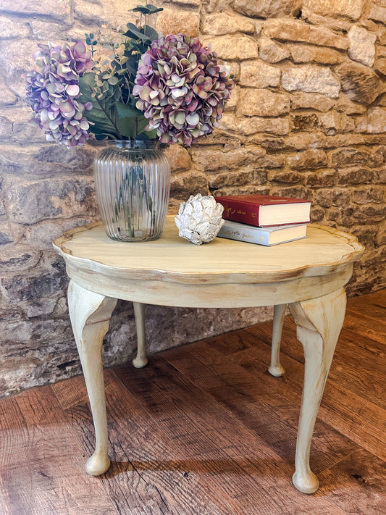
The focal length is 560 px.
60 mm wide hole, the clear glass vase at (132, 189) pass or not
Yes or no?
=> No
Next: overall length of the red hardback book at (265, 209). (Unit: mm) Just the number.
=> 192
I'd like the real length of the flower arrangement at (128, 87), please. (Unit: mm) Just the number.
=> 366
